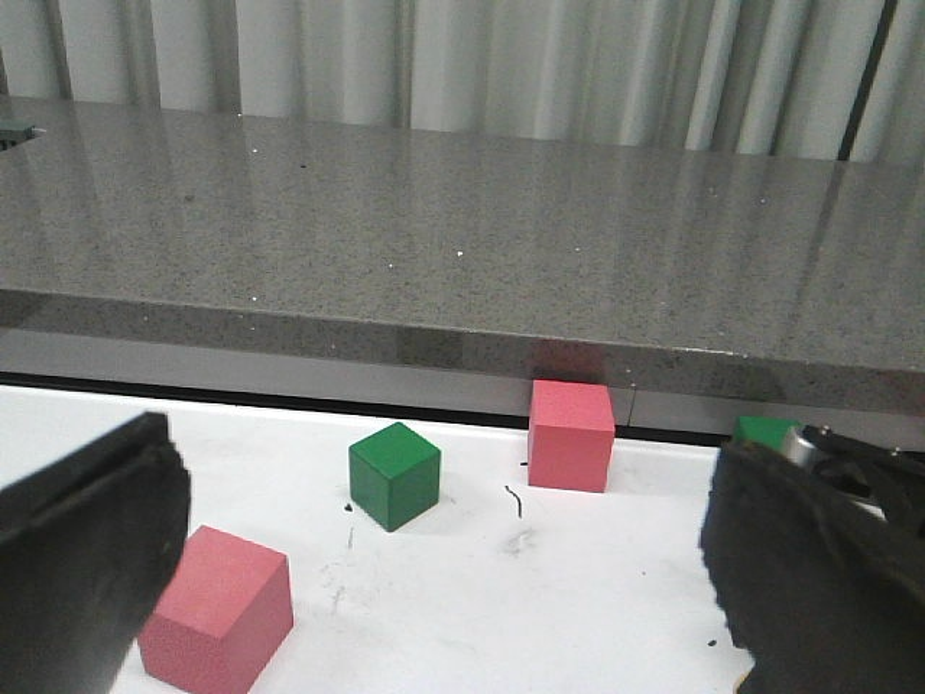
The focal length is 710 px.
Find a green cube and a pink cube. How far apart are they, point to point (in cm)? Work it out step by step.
Green cube: at (393, 463), depth ~ 49.2 cm
Pink cube: at (570, 441), depth ~ 52.6 cm
Difference in the image plane ~ 12.8 cm
Depth difference = 52.6 - 49.2 = 3.4 cm
Straight-line distance = sqrt(difference in the image plane**2 + depth difference**2) = sqrt(12.8**2 + 3.4**2) = 13.2 cm
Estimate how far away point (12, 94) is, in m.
1.184
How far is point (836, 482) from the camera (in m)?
0.353
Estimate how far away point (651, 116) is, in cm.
112.2
